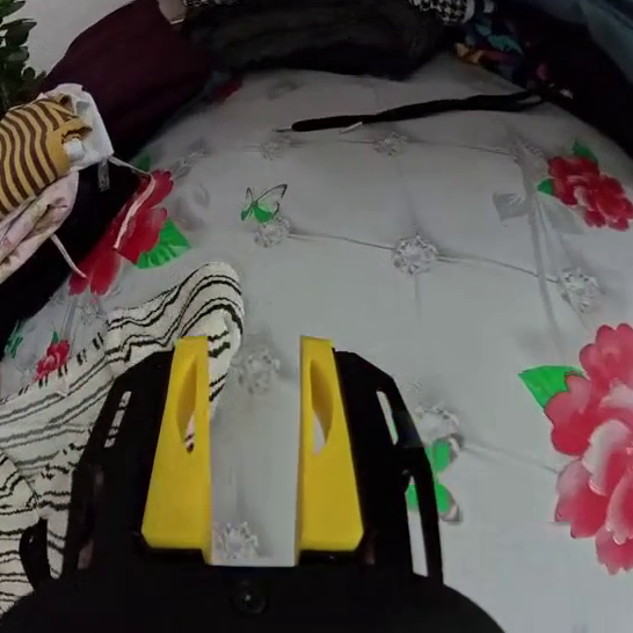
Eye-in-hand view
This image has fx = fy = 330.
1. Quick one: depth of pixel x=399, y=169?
0.323 m.
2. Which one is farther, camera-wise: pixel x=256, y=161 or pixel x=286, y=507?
Pixel x=256, y=161.
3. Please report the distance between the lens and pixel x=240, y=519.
0.207 m.
